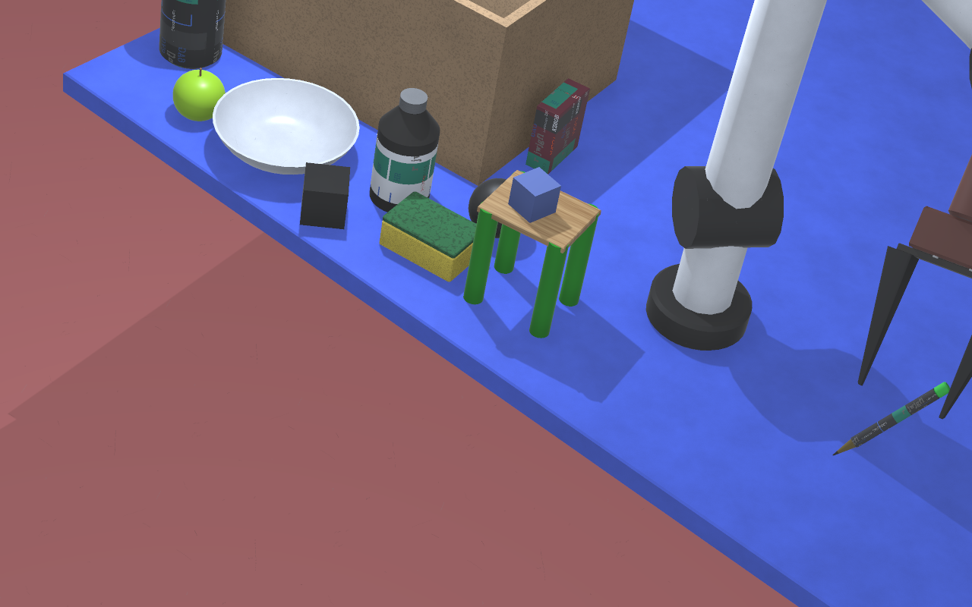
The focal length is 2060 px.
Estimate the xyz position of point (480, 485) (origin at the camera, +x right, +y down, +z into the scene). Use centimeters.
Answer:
(-0.9, 28.2, 320.0)

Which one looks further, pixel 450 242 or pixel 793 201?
pixel 793 201

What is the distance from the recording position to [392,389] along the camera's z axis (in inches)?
131.10

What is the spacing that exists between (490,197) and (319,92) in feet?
1.136

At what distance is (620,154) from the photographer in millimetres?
2459

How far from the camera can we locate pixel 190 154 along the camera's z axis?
7.682 ft

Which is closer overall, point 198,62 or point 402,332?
point 198,62

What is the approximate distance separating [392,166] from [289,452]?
101.7 centimetres

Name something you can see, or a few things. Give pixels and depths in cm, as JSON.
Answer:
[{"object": "block", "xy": [325, 196], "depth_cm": 225.0}, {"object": "sponge", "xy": [429, 235], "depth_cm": 223.0}]

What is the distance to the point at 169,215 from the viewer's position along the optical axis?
357.3cm

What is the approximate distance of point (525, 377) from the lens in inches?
84.44

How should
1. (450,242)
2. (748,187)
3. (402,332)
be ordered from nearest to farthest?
(748,187) < (450,242) < (402,332)

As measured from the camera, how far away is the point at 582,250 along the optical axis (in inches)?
86.06

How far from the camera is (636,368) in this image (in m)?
2.180

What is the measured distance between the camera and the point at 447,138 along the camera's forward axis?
236.5 cm

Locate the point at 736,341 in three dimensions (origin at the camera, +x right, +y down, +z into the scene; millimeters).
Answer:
(270, 41, 2225)

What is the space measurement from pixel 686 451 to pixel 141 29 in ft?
7.139

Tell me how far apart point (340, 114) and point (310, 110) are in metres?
0.041
